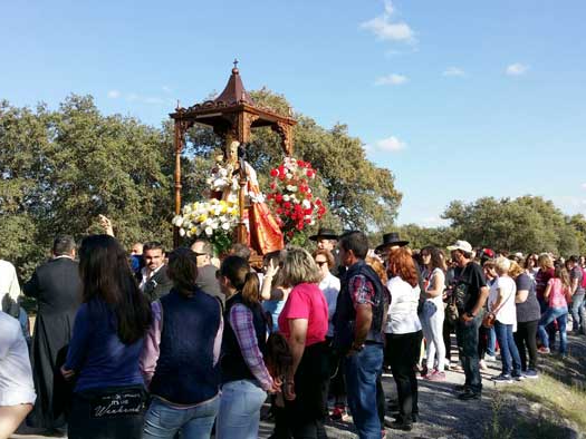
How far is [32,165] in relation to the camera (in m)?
27.6

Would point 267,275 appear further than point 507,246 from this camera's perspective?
No

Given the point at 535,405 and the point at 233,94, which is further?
the point at 233,94

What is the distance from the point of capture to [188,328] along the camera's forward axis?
363 centimetres

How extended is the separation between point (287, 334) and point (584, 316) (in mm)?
13255

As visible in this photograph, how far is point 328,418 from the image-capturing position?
7.24 metres

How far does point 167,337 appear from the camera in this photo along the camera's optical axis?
3.58 m

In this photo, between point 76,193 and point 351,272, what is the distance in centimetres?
2424

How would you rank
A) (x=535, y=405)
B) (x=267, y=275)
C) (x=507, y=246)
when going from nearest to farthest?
(x=267, y=275), (x=535, y=405), (x=507, y=246)

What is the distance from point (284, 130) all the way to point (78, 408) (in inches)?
341

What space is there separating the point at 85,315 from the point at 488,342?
32.4 ft

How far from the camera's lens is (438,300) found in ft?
29.1

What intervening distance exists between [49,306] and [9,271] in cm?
75

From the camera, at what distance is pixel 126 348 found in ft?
10.5

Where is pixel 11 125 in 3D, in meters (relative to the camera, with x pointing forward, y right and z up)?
(27.29, -12.58, 4.22)

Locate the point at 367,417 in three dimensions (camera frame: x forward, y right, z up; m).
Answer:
(5.30, 0.64, -1.71)

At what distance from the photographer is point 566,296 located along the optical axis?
13799 mm

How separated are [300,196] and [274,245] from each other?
883 mm

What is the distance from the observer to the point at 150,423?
11.8ft

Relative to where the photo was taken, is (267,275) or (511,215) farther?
(511,215)

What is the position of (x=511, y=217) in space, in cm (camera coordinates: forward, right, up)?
(5782, 2047, 16)

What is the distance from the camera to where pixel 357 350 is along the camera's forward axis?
5271 mm

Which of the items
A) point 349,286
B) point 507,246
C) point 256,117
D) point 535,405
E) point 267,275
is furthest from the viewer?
point 507,246
